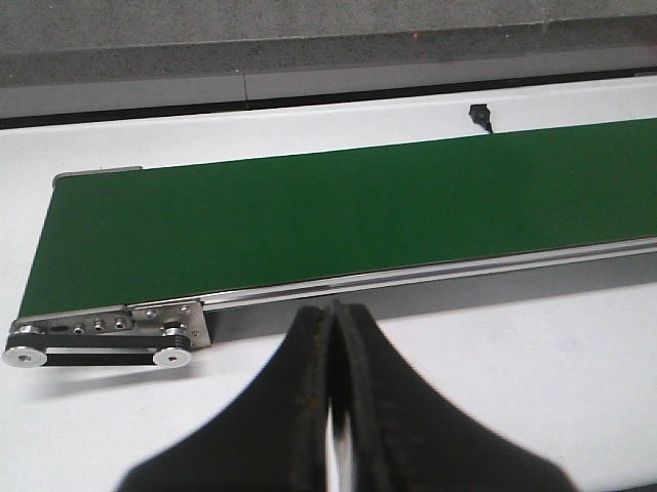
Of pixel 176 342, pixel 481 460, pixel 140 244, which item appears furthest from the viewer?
pixel 140 244

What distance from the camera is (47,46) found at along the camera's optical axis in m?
0.558

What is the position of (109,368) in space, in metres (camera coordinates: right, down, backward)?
(-0.177, 0.117, -0.408)

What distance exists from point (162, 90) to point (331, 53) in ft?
0.684

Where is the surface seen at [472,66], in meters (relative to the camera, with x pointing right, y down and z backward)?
(0.184, -0.202, -0.651)

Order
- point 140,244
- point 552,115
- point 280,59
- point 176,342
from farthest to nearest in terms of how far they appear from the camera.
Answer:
point 552,115, point 280,59, point 140,244, point 176,342

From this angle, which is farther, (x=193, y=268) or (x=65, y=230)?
(x=65, y=230)

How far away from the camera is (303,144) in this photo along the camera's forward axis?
23.67 inches

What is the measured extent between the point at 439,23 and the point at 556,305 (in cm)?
35.6

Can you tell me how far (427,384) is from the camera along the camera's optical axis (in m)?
0.082

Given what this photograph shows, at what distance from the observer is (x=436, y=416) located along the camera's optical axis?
0.072 m

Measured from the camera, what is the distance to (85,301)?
36.7cm

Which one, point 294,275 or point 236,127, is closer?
point 294,275

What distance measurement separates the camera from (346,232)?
1.362 ft

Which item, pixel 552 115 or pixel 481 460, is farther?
pixel 552 115

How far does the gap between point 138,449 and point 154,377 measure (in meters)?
0.055

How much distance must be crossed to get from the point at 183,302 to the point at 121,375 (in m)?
0.091

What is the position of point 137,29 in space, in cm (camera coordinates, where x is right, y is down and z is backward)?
(-22.2, -22.4, -58.5)

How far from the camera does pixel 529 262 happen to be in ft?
1.335

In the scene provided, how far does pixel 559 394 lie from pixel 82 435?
36.1 cm

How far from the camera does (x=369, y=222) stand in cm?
42.2

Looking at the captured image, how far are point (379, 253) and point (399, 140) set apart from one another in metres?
0.244

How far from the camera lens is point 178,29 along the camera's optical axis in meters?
0.586
